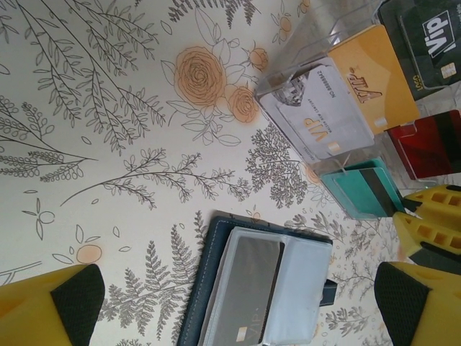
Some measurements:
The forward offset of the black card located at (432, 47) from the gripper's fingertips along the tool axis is 6 inches.
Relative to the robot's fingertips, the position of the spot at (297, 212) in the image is higher.
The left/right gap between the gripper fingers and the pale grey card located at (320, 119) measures 3 inches right.
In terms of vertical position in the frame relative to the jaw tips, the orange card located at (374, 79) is further up.
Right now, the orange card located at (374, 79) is 7 inches from the gripper tips.
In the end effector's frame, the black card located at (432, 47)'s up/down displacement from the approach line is 3 inches up.
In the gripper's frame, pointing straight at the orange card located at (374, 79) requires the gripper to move up.
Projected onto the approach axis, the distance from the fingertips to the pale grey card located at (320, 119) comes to 6 inches.
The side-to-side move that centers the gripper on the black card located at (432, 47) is 6 inches right.
